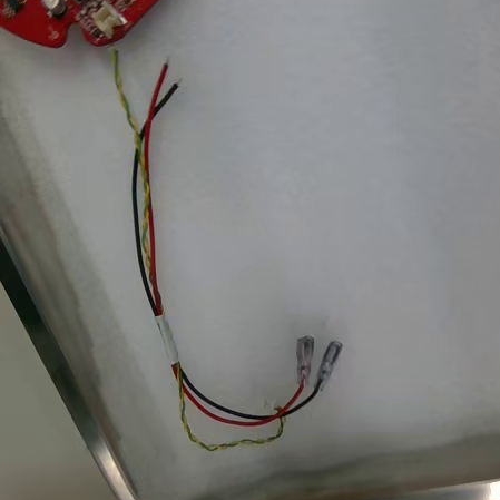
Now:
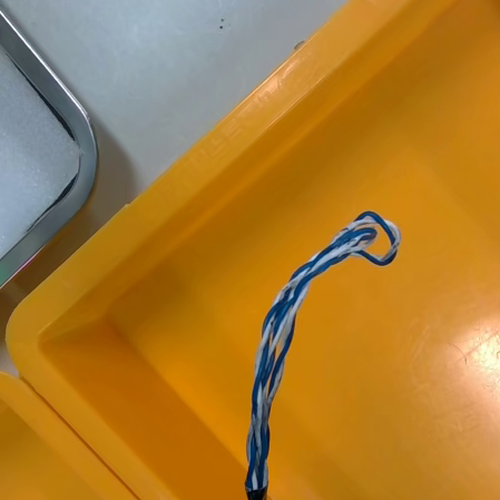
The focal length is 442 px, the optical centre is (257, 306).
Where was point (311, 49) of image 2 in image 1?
out of view
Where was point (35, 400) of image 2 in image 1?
out of view
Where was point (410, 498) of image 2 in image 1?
out of view
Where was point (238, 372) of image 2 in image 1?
out of view
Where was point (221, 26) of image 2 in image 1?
out of view
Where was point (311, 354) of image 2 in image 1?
out of view
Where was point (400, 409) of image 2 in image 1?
out of view
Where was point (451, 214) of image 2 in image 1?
out of view
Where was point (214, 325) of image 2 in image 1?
out of view
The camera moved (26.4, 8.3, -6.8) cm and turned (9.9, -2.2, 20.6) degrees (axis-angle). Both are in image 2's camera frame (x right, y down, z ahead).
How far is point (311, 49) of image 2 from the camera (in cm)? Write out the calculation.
In image 1: out of view, so can't triangulate
Estimated depth ≈ 16.4 cm
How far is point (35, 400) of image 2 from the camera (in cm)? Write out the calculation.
In image 1: out of view, so can't triangulate
Estimated depth ≈ 20.6 cm
